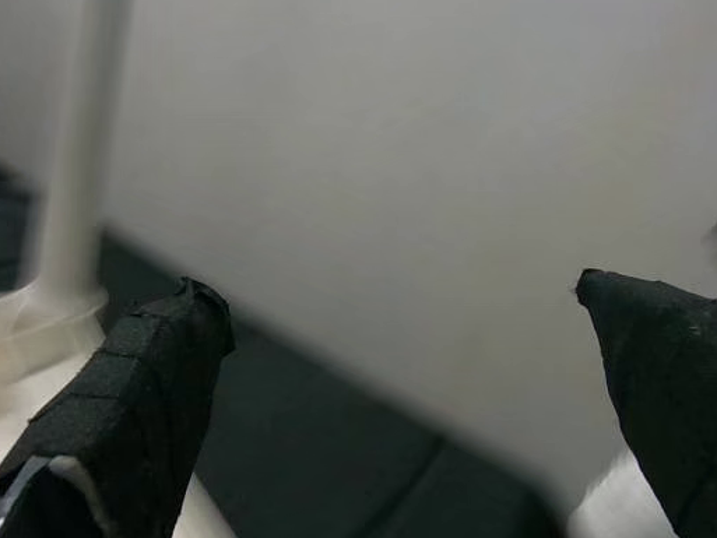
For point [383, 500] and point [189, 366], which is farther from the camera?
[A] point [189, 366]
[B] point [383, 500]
[B] point [383, 500]
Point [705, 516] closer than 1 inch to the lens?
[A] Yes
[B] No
[B] No
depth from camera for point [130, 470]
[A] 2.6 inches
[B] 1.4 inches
[A] 2.6 inches
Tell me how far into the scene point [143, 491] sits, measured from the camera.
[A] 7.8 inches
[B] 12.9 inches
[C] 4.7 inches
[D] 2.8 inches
[D] 2.8 inches
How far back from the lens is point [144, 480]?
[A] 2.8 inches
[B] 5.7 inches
[A] 2.8 inches
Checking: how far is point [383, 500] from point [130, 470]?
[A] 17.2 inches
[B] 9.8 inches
[A] 17.2 inches
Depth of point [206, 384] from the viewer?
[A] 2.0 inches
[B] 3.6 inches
[B] 3.6 inches
